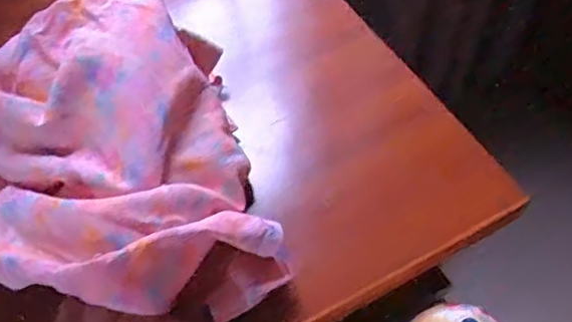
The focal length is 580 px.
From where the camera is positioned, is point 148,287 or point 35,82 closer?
point 148,287

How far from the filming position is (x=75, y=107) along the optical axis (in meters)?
0.374

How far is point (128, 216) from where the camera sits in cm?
32.9

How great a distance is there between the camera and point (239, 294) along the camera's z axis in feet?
1.170

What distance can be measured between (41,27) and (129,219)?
0.175 m

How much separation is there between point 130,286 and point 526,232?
29.3 cm

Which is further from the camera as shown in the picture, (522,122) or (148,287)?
(522,122)

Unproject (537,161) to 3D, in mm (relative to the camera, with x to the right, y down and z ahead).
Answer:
(166, 0, 397)

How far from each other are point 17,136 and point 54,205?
6.8 centimetres

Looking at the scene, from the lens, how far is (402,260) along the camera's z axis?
1.846 feet

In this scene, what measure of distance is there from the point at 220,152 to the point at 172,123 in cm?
3.9

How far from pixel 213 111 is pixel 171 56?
47mm

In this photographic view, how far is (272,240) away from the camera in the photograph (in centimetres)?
35.3

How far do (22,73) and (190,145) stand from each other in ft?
0.442

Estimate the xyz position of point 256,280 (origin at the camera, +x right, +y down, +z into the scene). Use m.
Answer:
(-0.019, 0.073, 0.361)

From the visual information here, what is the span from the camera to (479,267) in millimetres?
497

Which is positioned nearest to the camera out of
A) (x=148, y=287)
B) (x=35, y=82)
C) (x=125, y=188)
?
(x=148, y=287)

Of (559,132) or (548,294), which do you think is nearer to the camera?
(559,132)

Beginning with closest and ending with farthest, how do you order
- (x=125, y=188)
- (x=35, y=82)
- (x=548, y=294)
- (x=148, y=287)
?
(x=148, y=287), (x=125, y=188), (x=35, y=82), (x=548, y=294)

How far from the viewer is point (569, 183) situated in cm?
38.4

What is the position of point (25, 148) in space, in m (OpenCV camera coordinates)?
(-0.171, -0.008, 0.376)

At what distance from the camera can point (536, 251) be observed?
1.457 feet

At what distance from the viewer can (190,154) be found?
1.247 feet
